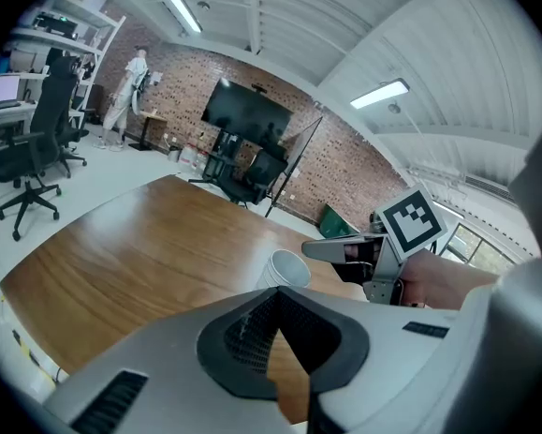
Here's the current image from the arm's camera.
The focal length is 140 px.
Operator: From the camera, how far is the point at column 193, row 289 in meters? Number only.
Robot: 0.22
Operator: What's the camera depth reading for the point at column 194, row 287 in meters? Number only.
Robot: 0.22
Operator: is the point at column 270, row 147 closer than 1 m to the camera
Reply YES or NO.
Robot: NO
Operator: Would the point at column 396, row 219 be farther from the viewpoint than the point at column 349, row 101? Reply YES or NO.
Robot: NO
